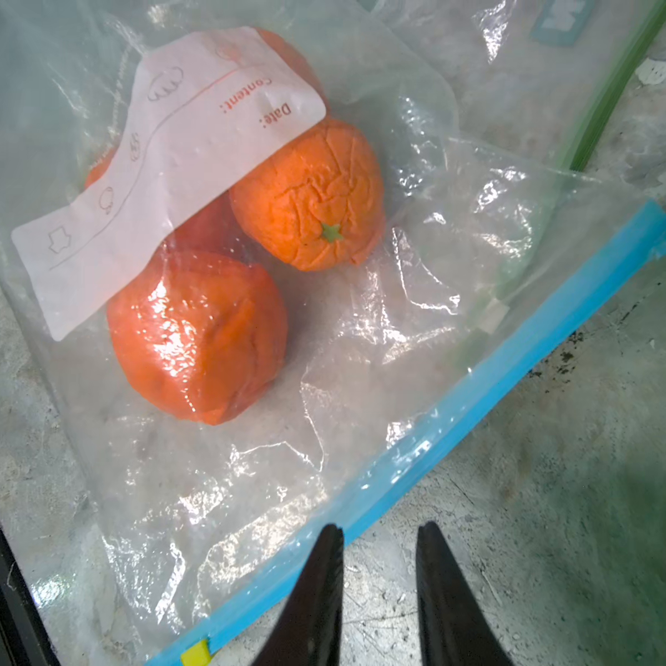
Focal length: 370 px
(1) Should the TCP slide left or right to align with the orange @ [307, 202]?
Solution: left
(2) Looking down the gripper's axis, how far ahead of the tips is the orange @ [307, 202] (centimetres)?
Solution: approximately 9.2 centimetres
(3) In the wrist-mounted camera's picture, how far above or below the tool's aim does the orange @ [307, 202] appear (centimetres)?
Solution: up 6.3 centimetres
